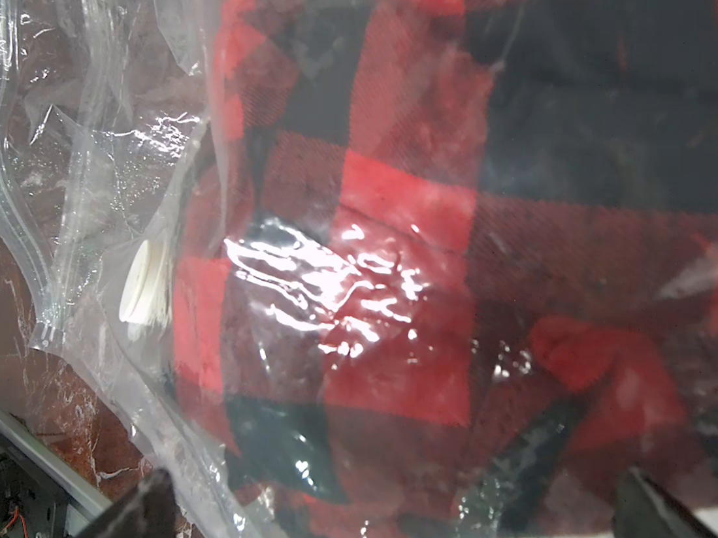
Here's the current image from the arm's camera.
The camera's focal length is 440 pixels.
distant one of point (x=193, y=309), point (x=694, y=38): Point (x=193, y=309).
depth to point (x=280, y=153): 11.1cm.
camera-to-point (x=336, y=185) distance: 10.3cm.
point (x=280, y=153) distance from point (x=193, y=309): 5.5cm.
